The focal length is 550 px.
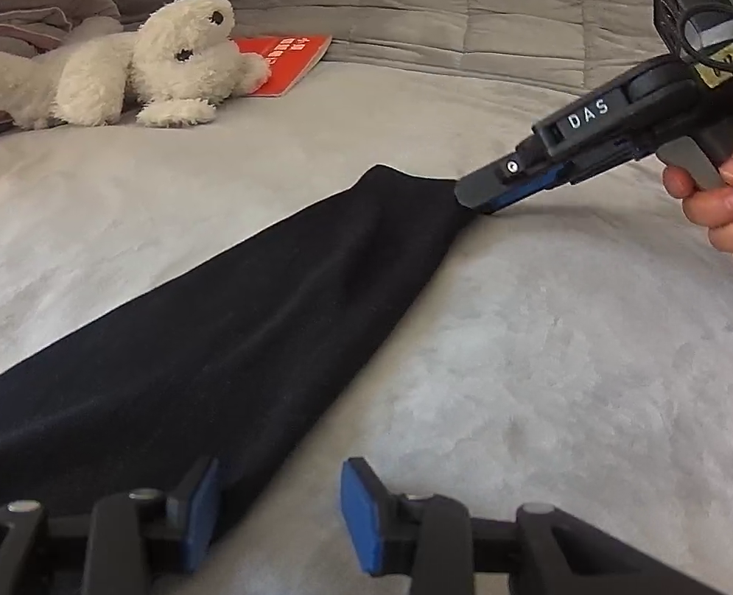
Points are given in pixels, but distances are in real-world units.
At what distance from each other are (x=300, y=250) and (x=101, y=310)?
0.103 meters

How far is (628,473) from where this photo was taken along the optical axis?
0.547 feet

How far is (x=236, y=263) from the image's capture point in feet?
0.876

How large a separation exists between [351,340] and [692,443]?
140 millimetres

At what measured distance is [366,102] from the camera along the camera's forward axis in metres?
0.516

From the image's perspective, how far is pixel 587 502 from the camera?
0.515 ft

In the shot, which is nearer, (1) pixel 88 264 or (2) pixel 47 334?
(2) pixel 47 334

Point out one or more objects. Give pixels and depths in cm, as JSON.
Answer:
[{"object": "black garment", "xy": [107, 404], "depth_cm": 18.1}]

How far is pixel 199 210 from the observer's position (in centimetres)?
33.1

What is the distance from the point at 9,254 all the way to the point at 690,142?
38.9cm

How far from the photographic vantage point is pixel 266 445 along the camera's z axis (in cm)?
16.8

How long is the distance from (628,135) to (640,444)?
159 millimetres

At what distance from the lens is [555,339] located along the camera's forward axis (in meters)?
0.227

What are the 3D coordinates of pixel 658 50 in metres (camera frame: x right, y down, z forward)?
(0.361, -0.298, 0.547)

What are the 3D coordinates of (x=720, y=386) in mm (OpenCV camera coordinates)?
(156, 34, 202)

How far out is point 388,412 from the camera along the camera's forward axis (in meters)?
0.189

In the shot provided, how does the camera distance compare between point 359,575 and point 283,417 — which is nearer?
point 359,575

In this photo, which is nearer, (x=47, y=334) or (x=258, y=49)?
(x=47, y=334)
